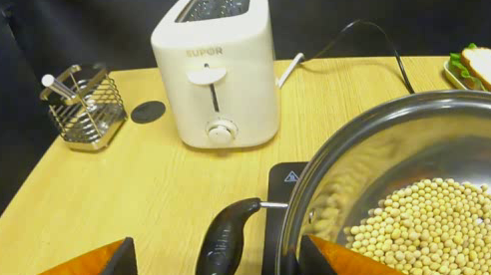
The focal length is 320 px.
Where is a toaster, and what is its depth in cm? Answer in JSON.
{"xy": [210, 39], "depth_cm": 27.7}
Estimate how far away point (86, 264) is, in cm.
11.1
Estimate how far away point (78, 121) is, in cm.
36.5
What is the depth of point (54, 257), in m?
0.254
